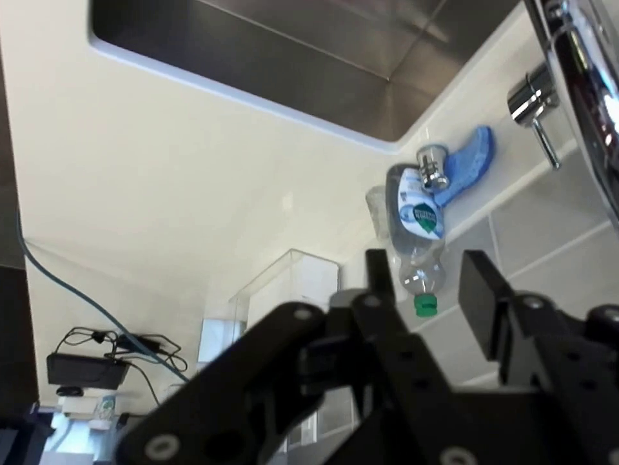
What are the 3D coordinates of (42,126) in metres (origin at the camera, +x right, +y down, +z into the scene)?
(-0.362, -0.144, 0.668)

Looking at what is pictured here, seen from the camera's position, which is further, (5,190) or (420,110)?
(5,190)

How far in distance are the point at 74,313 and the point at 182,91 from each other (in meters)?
0.872

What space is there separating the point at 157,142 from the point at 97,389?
4.564 feet

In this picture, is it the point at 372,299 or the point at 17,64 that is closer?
the point at 372,299

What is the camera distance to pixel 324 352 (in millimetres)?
117

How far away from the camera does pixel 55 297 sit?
1.170m

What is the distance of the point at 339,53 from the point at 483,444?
2.501 feet

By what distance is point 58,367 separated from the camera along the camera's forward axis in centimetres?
152.1

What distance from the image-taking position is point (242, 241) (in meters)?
0.922

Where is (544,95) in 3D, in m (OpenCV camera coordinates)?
(0.253, -0.147, 0.496)

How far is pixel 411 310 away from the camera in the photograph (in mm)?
702

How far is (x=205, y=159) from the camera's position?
0.717 meters

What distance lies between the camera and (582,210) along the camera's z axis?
0.495 m

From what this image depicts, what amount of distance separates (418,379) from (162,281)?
41.21 inches

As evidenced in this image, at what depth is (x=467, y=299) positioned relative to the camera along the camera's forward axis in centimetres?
15.9

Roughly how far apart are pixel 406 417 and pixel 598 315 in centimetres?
7.0

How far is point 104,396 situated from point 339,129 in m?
1.634

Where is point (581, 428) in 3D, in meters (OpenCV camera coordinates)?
(0.043, 0.031, 0.072)

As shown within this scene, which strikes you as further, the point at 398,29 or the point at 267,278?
the point at 267,278

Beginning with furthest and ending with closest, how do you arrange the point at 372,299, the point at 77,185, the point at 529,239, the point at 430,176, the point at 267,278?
1. the point at 267,278
2. the point at 77,185
3. the point at 430,176
4. the point at 529,239
5. the point at 372,299

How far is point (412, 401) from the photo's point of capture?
0.269 ft

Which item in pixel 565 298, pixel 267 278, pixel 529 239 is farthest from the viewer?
pixel 267 278
